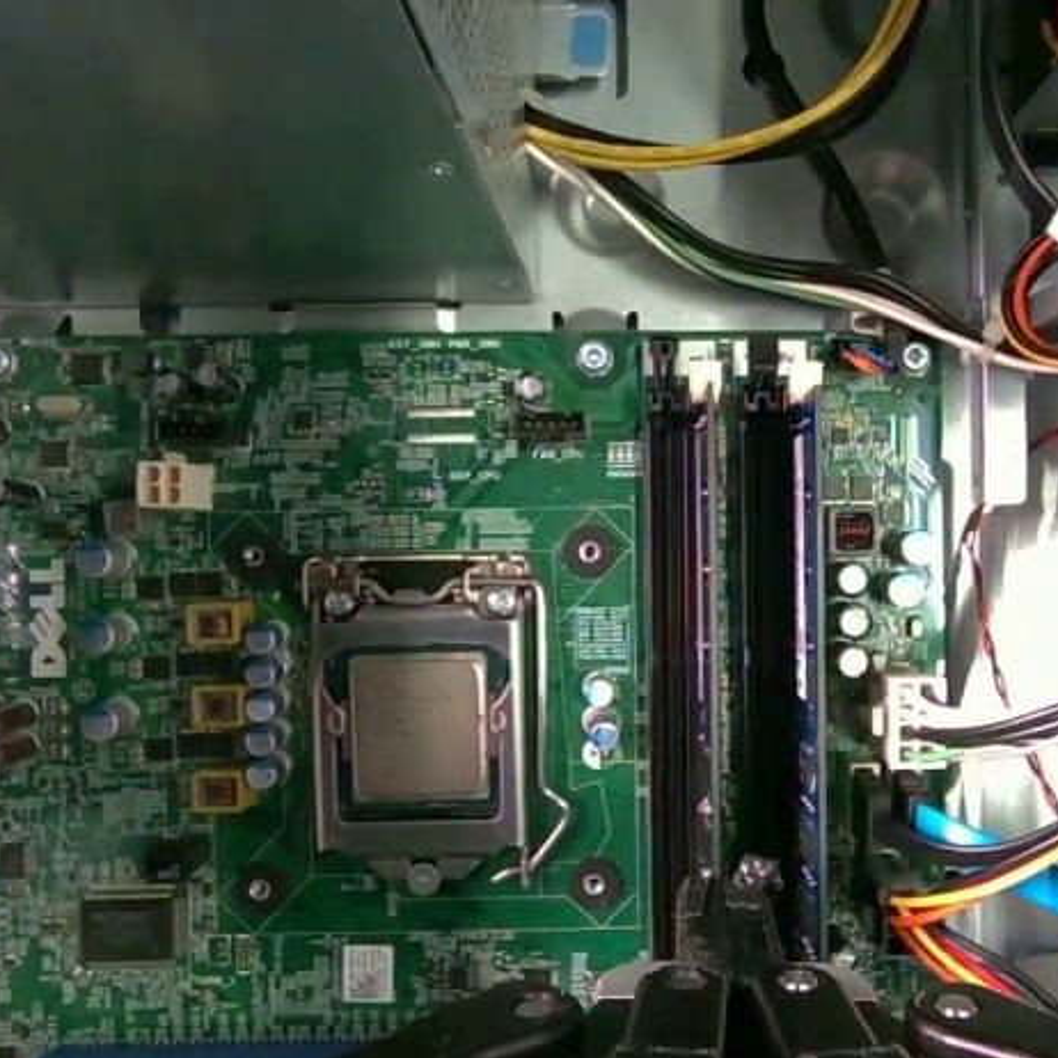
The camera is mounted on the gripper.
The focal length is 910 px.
Would nudging the camera rightward bring the green motherboard at pixel (246, 562) closer to the middle of the view? Return JSON.
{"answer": "no"}
A card covers exactly one half of the image, left or right. Which half must it be if the part of the green motherboard at pixel (246, 562) is showing? Return JSON.
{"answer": "right"}
